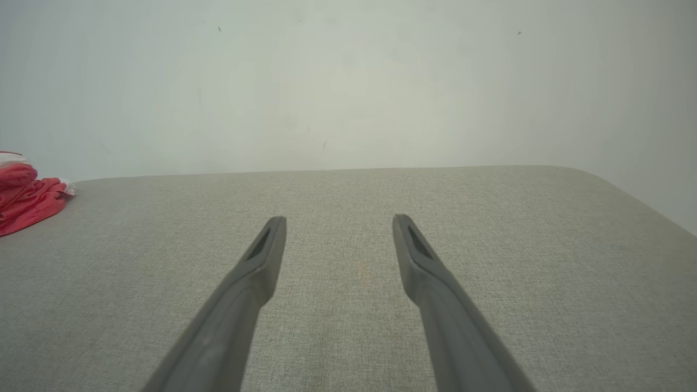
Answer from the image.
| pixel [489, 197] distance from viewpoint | 13.6 in |
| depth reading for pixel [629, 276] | 8.7 in |
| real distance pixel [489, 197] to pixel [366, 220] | 6.7 in |
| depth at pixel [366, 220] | 12.1 in |
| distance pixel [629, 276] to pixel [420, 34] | 19.6 in |
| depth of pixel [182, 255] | 10.8 in |
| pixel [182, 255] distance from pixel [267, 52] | 18.1 in |
